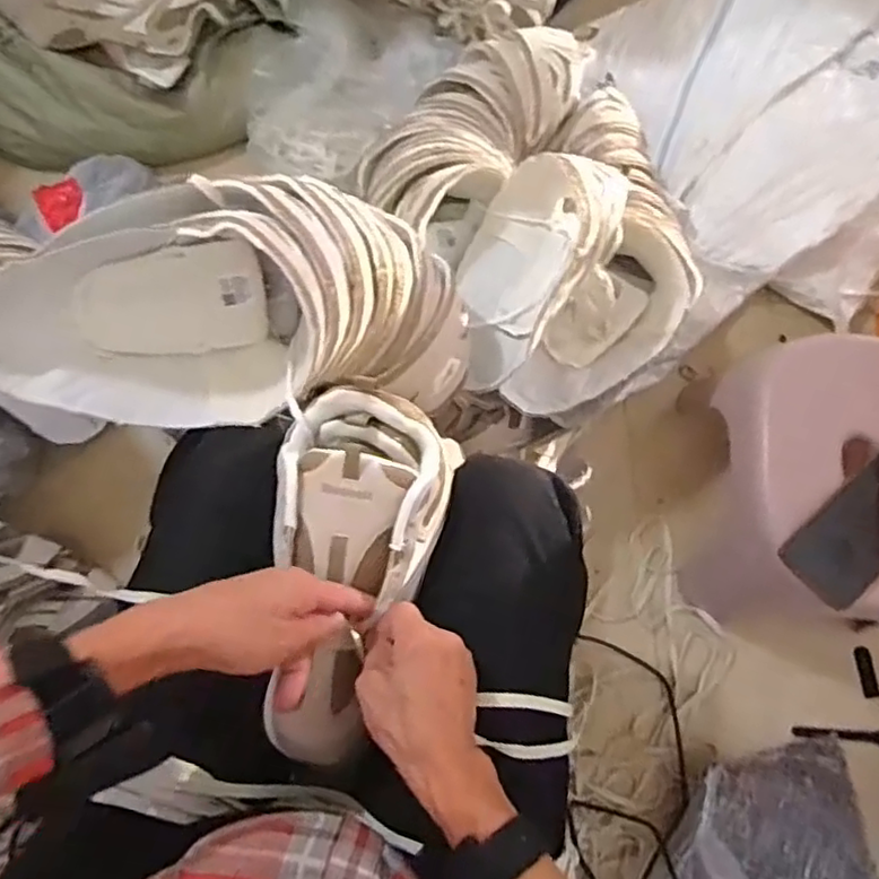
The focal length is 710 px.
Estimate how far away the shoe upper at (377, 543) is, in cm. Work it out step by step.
Endpoints: (394, 396), (276, 748)
Actual size ≈ 25.5 cm
Apparent size = √((394 - 276)² + (748 - 396)²) = 371 px
Depth = focal length × actual size / apparent size = 710 × 25.5 / 371 = 48.8 cm
